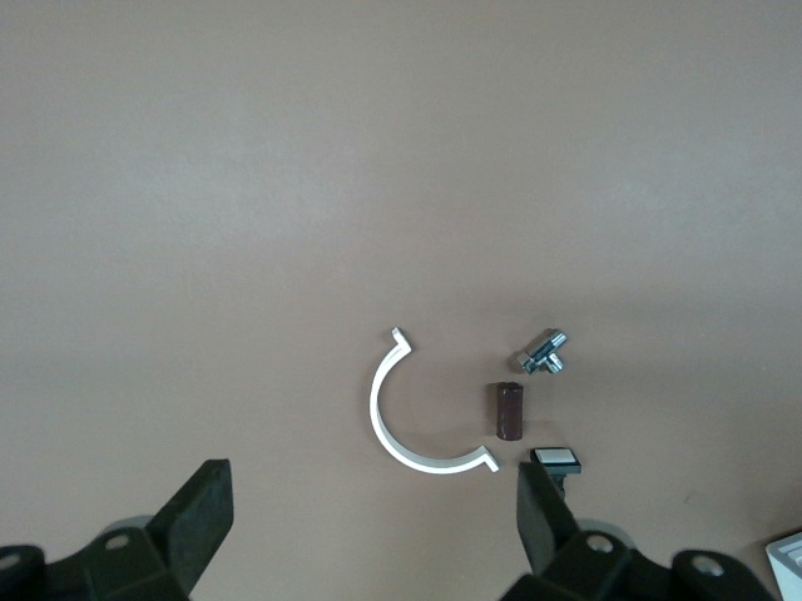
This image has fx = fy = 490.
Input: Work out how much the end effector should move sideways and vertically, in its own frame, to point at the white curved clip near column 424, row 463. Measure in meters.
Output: The gripper should go 0.032 m to the right and 0.156 m down.
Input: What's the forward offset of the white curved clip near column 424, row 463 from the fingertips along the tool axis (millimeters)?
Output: The white curved clip near column 424, row 463: 387 mm.
